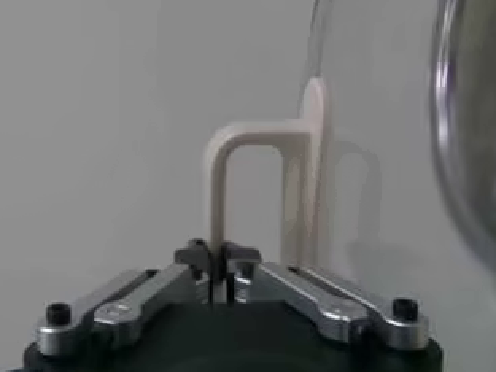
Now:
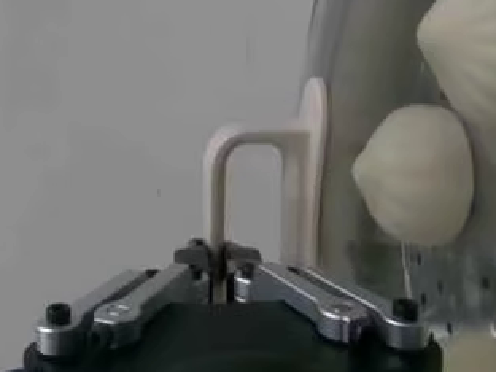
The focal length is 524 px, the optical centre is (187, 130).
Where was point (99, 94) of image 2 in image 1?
out of view
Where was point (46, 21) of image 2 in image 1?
out of view
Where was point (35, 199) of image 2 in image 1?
[139, 67]
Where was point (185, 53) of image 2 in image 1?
out of view
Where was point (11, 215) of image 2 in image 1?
[113, 80]
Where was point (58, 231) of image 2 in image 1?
[155, 102]
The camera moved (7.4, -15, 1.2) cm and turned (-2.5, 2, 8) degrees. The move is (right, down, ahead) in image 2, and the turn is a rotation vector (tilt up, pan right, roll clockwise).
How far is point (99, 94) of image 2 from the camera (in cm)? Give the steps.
Match in image 1: out of view, so can't triangulate
Depth by eye ≈ 50.5 cm
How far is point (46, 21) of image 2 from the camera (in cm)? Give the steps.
Match in image 1: out of view, so can't triangulate
Depth by eye ≈ 49.3 cm
